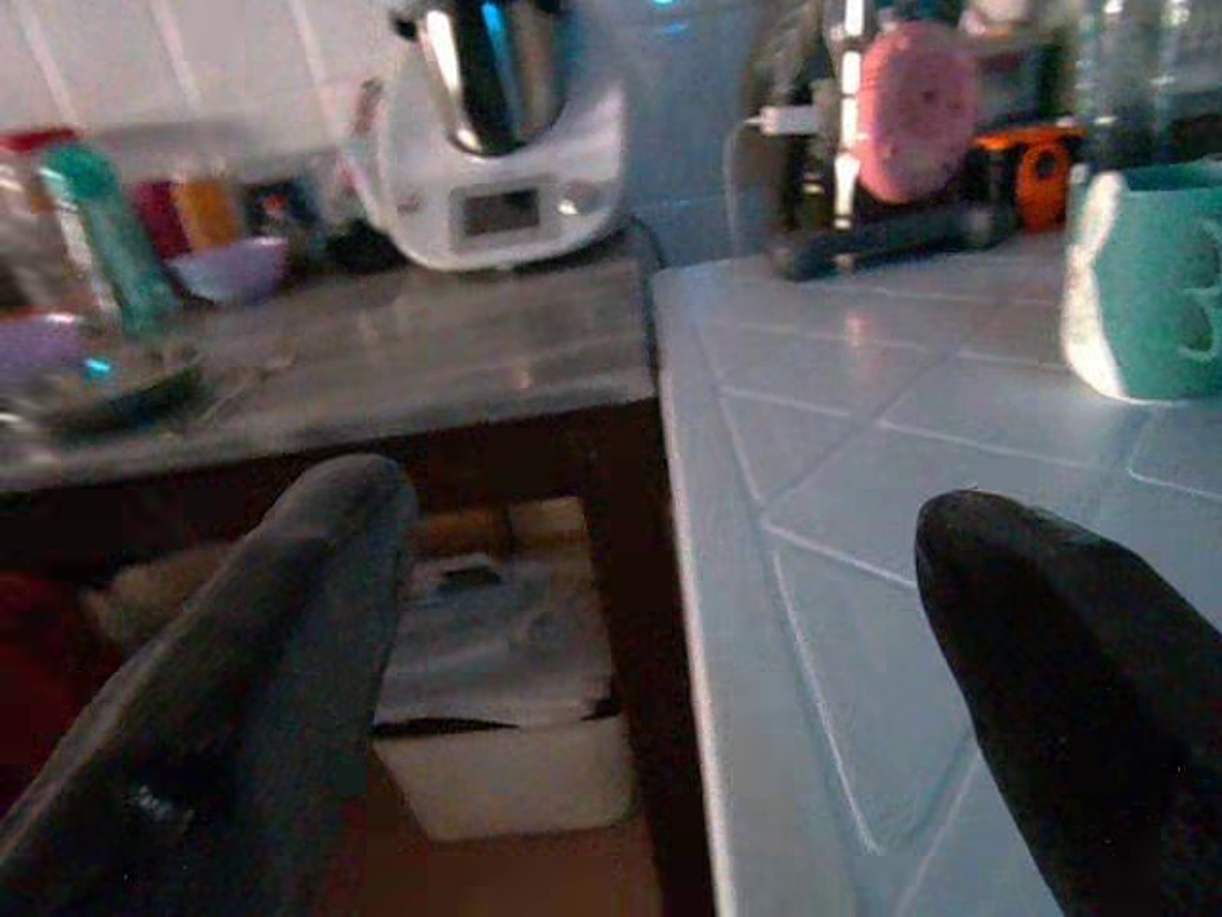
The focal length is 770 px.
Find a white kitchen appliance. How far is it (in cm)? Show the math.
Pixel: (493, 167)
Edge pixels: (375, 135), (625, 135)
Size in the image = 625 - 375 = 250 px
Physical size ≈ 29.6 cm
Depth = focal length × physical size / size in the image = 770 × 29.6 / 250 = 91.2 cm
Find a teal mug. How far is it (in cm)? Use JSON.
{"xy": [1142, 281], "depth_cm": 30.8}
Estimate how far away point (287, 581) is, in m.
0.069
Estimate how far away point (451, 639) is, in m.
0.993
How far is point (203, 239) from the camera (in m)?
1.027
